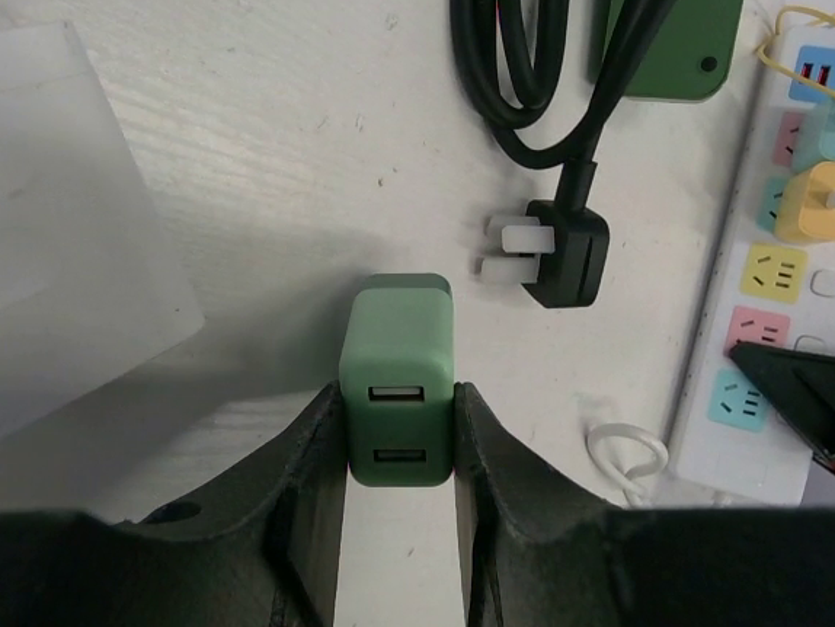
Input: Suppose both were swapped for identical balls at the same spots. Which ball would appear larger, the teal plug seen at (394, 362) or the power strip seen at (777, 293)?
[A] the power strip [B] the teal plug
Output: [B]
Input: A robot computes the horizontal offset from the power strip to the teal plug seen at (394, 362) in image pixels, with x increasing rightward. Is that offset positive or negative?
[A] negative [B] positive
Output: [A]
Input: Is the statement 'the power strip is to the right of the gripper, as the camera sees it' false or true?
[A] true [B] false
Output: [A]
Input: To narrow the gap between the yellow plug seen at (806, 220) and the teal plug seen at (394, 362) by nudging only the teal plug seen at (394, 362), which side of the teal plug seen at (394, 362) do you touch, left or right, in the camera's view?
[A] left [B] right
Output: [A]
Input: With equal real widths, which would appear wider in the image: the teal plug seen at (394, 362) or the power strip?
[A] the power strip [B] the teal plug
Output: [B]
